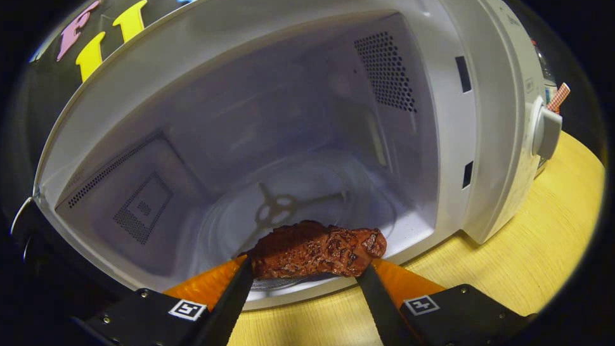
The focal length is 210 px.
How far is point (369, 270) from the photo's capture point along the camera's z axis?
11.5 cm

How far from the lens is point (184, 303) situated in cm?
6.2

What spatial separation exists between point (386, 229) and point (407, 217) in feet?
0.07

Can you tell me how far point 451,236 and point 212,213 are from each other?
30.1 cm

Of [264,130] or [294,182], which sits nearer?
[294,182]

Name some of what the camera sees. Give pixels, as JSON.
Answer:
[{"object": "steak", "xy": [317, 250]}, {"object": "microwave", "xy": [461, 66]}]

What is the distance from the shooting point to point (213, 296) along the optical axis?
8.1 cm

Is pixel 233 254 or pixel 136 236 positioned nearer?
pixel 136 236

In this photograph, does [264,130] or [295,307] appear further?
[264,130]

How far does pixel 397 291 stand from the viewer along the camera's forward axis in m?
0.08

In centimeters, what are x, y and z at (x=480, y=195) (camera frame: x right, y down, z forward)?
(12.5, 1.8, 11.0)

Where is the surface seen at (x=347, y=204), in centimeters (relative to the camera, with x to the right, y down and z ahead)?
(4.0, 3.6, 20.3)

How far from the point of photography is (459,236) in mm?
152

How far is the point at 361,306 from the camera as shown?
0.14 m

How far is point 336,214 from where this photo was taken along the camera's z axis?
0.650 ft

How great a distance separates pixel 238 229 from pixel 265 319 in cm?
12.5

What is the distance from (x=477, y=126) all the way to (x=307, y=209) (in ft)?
0.59

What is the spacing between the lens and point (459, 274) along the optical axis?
4.78 inches
